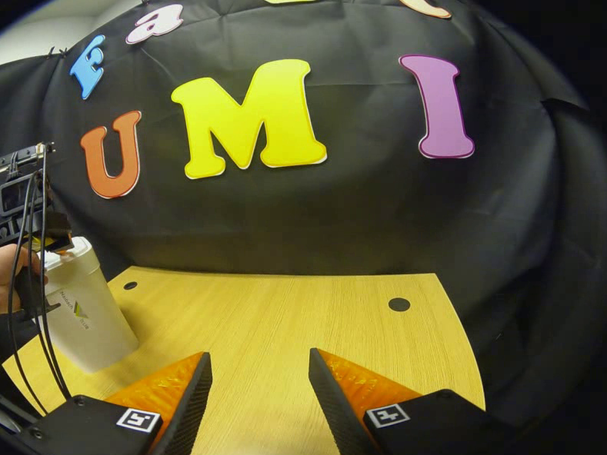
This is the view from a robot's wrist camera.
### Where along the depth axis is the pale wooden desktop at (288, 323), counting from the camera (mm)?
502

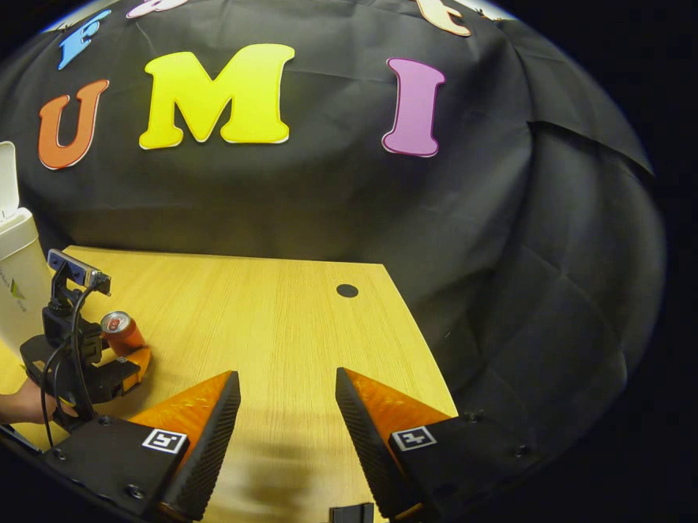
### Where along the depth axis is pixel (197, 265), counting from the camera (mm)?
572

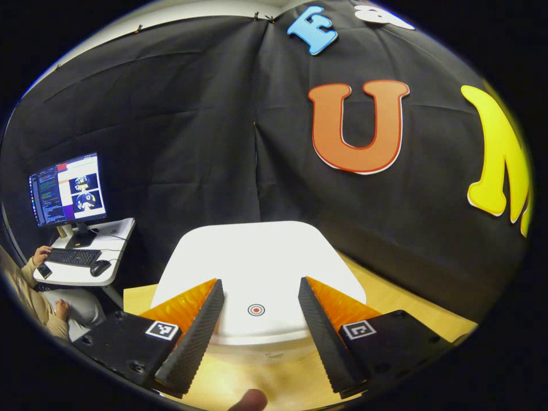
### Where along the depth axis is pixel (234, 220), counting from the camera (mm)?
833

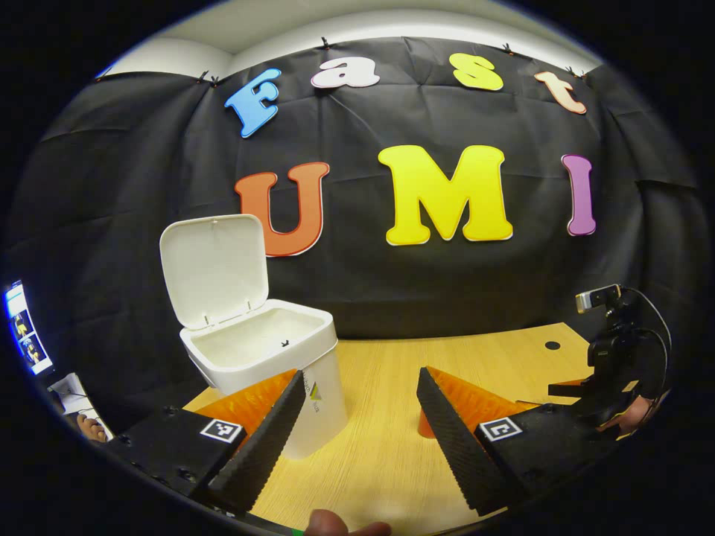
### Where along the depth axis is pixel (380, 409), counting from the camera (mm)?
424

